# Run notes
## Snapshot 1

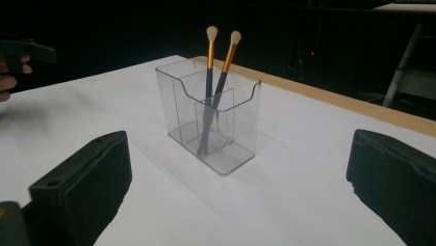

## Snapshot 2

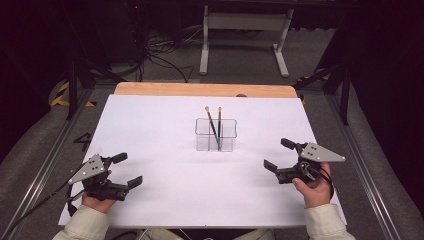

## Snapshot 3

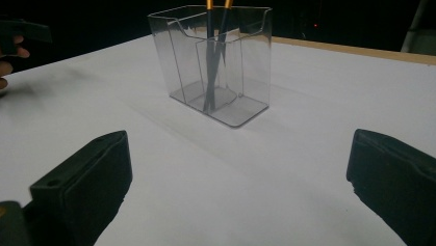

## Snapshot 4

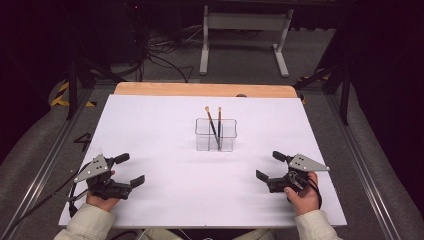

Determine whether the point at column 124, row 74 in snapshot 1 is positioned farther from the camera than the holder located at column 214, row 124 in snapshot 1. yes
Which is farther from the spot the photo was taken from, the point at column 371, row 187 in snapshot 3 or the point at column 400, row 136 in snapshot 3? It would be the point at column 400, row 136 in snapshot 3.
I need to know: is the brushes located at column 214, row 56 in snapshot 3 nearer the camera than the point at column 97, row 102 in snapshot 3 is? yes
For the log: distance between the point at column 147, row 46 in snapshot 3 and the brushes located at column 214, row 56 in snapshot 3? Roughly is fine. I'd say 41 cm.
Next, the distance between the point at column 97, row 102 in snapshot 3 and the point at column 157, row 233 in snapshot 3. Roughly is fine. Roughly 24 cm.
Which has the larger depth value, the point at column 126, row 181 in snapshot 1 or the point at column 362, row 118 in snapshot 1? It's the point at column 362, row 118 in snapshot 1.
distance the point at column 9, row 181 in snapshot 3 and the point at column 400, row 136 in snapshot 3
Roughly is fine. roughly 35 cm
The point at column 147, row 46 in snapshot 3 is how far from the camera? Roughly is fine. Roughly 54 cm from the viewpoint.
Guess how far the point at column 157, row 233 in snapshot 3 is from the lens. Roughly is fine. Around 15 cm.
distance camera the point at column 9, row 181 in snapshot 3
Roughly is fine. Its depth is about 20 cm.
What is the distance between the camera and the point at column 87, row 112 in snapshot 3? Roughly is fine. The point at column 87, row 112 in snapshot 3 sits about 30 cm away.
